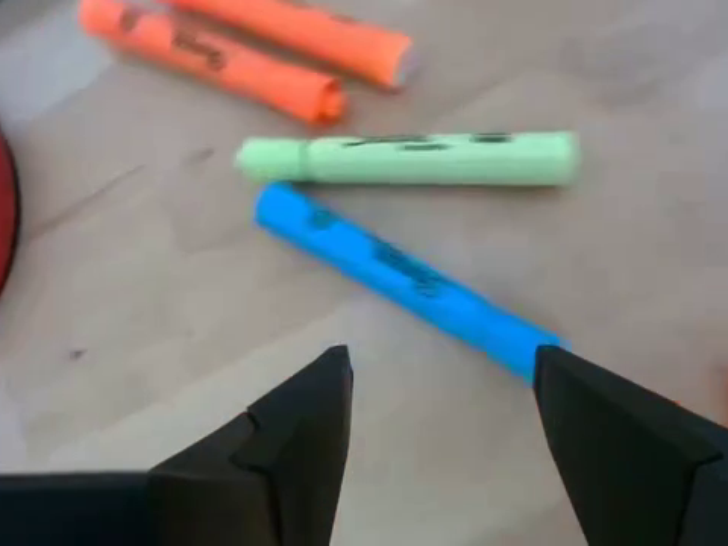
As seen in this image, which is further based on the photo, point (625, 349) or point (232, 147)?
point (232, 147)

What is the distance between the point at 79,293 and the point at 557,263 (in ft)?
0.65

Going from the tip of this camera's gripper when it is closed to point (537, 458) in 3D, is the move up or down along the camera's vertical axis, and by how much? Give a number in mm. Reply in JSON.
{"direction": "down", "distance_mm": 44}

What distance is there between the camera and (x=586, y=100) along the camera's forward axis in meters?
0.18

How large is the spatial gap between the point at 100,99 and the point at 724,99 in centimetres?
25.6

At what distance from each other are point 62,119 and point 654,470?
0.859 feet

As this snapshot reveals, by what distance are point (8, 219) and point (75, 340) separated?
6.3cm

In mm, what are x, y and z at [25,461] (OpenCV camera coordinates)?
(-141, 79, 211)

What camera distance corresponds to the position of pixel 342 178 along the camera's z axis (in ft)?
0.61

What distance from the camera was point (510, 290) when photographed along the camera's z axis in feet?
0.58

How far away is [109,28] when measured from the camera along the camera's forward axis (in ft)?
0.70

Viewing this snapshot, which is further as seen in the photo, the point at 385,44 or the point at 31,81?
the point at 31,81

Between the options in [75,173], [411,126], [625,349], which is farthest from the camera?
[75,173]

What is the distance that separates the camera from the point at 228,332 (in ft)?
0.65

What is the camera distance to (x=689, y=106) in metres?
0.17

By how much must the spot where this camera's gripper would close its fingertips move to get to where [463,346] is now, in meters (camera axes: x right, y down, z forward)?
(0.020, 0.007, 0.069)

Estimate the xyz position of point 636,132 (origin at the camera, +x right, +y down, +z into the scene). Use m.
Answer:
(0.100, -0.052, 0.174)

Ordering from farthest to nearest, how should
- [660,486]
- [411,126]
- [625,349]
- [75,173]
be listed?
[75,173], [411,126], [625,349], [660,486]

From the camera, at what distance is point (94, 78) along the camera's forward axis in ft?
0.76

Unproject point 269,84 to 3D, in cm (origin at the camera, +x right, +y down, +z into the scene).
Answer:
(-3.6, -7.3, 19.2)

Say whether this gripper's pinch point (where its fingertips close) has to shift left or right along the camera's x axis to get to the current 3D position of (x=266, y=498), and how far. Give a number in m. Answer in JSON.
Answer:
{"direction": "left", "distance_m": 0.028}

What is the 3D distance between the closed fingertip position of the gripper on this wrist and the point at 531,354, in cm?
6.1

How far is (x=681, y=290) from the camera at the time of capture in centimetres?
16.3

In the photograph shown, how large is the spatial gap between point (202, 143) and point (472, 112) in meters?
0.11

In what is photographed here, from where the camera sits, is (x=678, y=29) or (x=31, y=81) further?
(x=31, y=81)

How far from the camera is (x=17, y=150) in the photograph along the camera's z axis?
0.23m

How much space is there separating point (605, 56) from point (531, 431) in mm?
142
